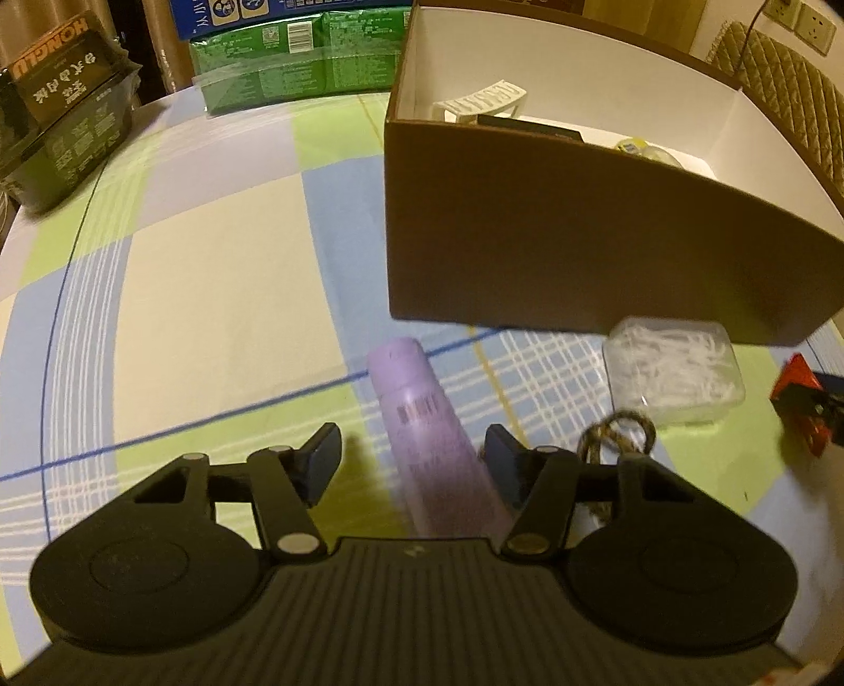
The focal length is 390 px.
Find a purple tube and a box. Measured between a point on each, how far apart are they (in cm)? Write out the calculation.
Purple tube: at (428, 438), depth ≈ 16.7 cm
Box: at (580, 237), depth ≈ 14.8 cm
Difference across the image ≈ 10.5 cm
Depth difference = 16.7 - 14.8 = 1.9 cm
Straight-line distance = √(difference across the image² + depth difference²) = √(10.5² + 1.9²) = 10.7 cm
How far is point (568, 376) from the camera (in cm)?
20.7
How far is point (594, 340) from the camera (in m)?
0.22
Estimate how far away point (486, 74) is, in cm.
29.8
